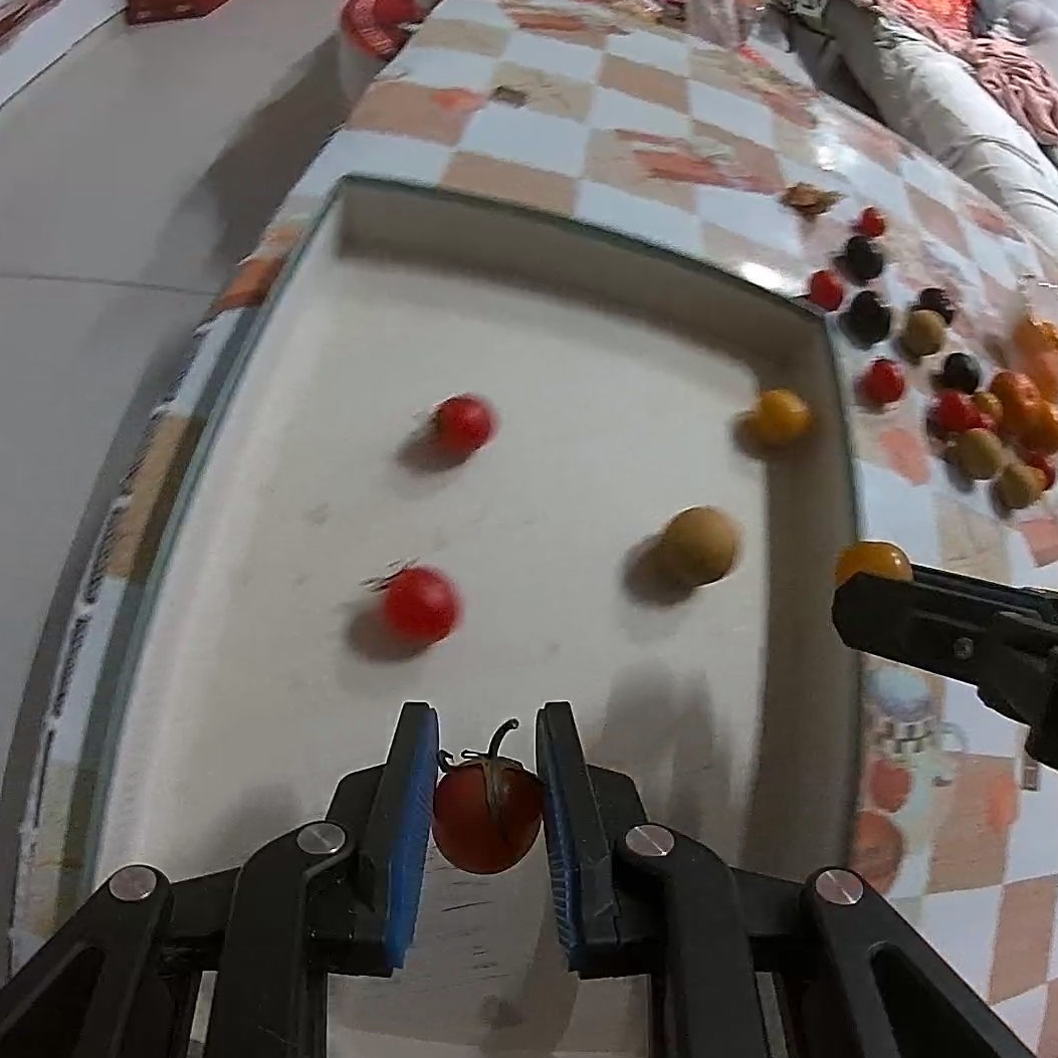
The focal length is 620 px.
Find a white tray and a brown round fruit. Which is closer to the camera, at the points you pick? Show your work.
White tray: at (618, 358), depth ≈ 23.1 cm
Brown round fruit: at (701, 540), depth ≈ 18.3 cm
Compare the depths: 18.3 < 23.1
Closer to the camera: brown round fruit
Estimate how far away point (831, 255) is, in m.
0.29
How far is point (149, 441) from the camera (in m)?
0.19
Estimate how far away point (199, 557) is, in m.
0.17
